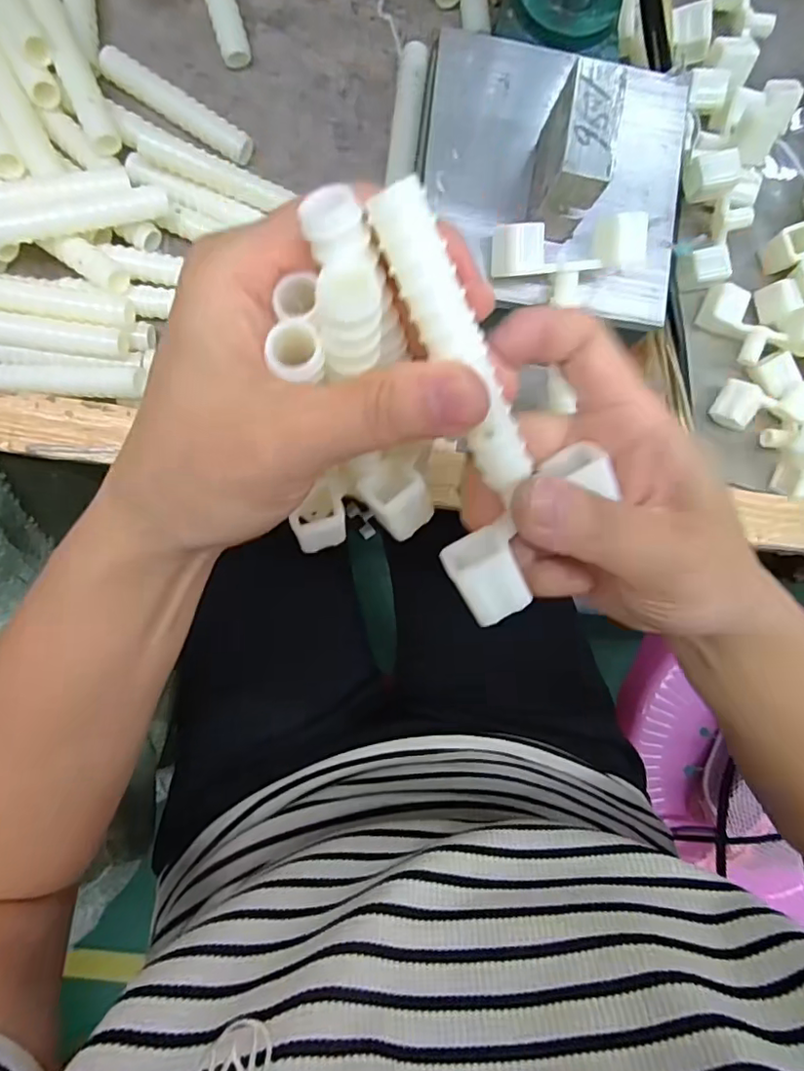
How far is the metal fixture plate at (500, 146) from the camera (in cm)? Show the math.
Edge pixels: (515, 41), (515, 306)
Physical size ~ 11.4 cm
Size in pixels = 306 - 41 = 265 px
Focal length ~ 560 px
Depth = focal length * physical size / size in pixels = 560 * 11.4 / 265 = 24.1 cm
